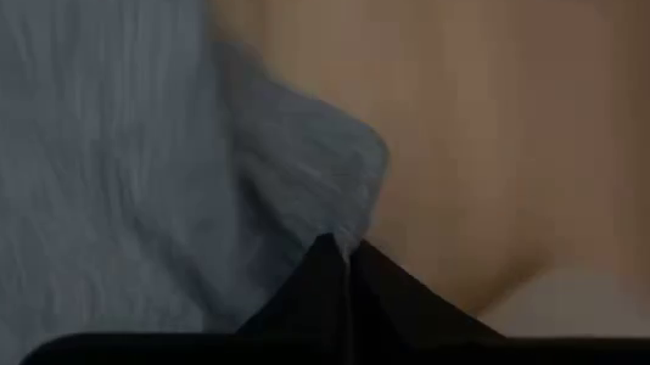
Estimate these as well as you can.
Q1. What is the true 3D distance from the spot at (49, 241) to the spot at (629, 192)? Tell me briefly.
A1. The spot at (49, 241) and the spot at (629, 192) sit about 215 mm from each other.

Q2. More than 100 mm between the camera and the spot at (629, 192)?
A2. Yes.

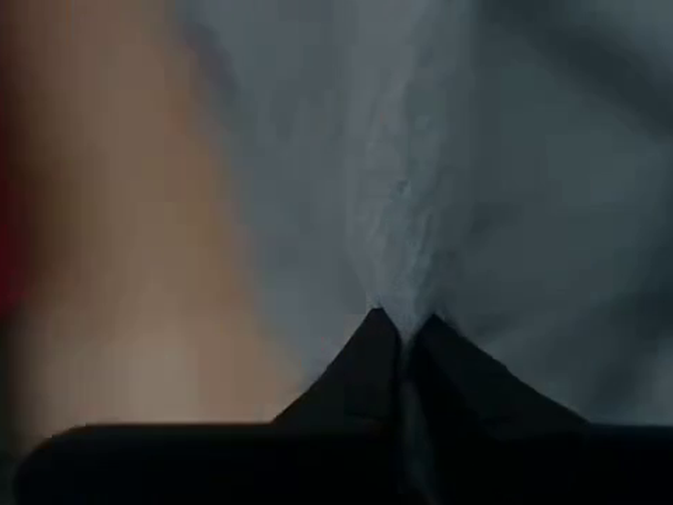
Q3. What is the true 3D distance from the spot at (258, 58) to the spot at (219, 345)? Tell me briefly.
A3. The spot at (258, 58) and the spot at (219, 345) sit about 159 mm from each other.

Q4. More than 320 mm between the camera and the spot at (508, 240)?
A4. No.

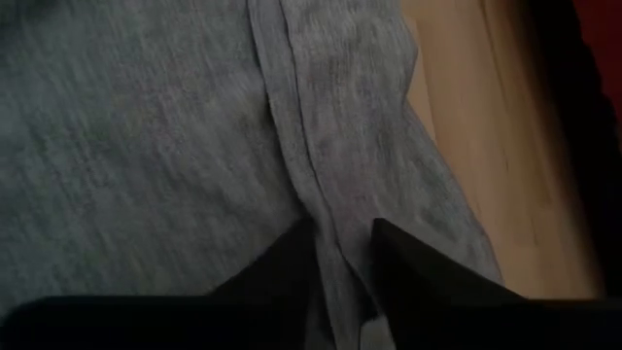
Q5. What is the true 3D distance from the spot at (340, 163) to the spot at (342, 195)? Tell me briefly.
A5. The spot at (340, 163) and the spot at (342, 195) sit about 12 mm from each other.

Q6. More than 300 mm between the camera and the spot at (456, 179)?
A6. No.

